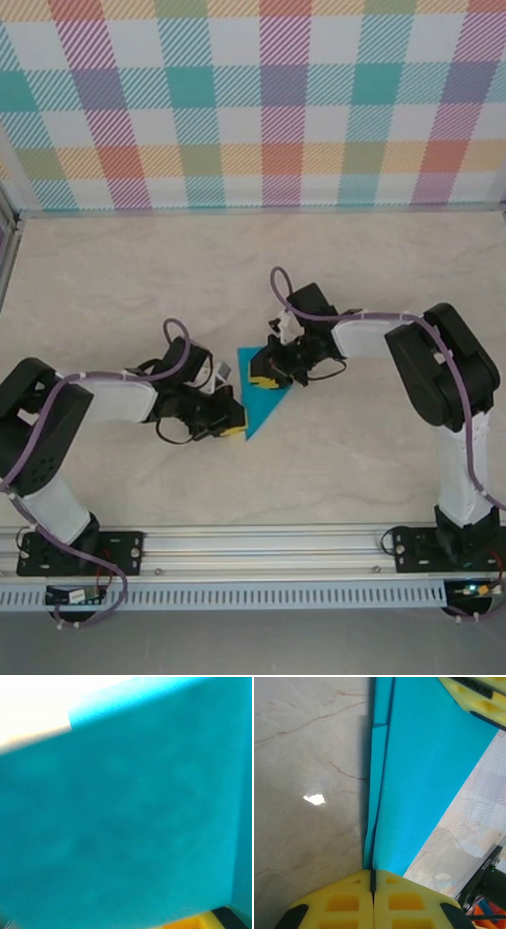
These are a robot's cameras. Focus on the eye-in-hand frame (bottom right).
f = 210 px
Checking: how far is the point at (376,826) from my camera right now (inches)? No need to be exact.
The point at (376,826) sits about 3 in away.
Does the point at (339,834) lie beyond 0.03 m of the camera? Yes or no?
Yes
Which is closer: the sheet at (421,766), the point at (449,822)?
Looks like the sheet at (421,766).
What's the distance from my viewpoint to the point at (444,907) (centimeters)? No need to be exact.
6 cm or so.
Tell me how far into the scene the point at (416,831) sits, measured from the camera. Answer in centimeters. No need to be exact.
The camera is 11 cm from the point at (416,831).
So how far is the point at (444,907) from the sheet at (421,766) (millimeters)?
Best guess: 49 mm.
